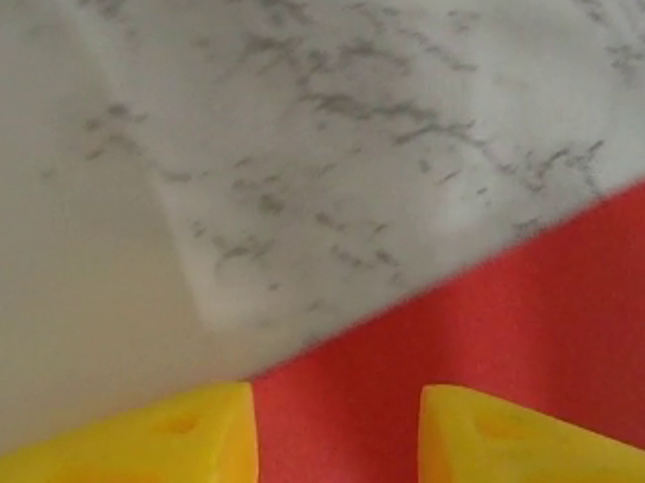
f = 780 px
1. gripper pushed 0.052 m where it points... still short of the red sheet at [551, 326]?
No
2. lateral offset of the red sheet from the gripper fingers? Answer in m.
Right: 0.035 m
